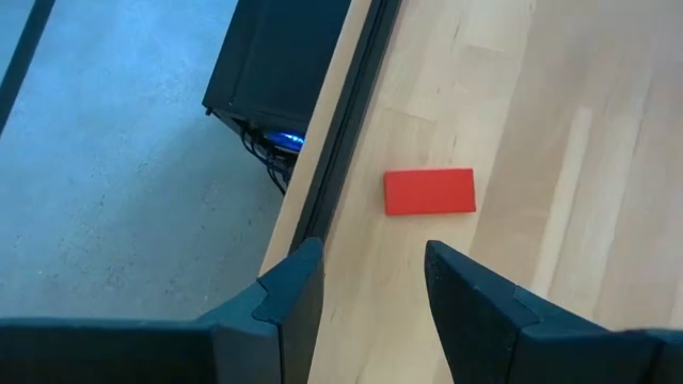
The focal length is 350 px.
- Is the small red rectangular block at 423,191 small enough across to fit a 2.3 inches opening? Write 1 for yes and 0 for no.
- 1
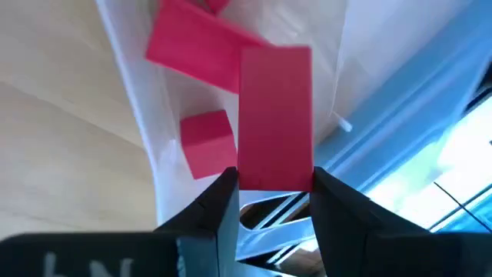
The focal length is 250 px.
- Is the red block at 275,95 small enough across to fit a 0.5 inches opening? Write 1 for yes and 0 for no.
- 0
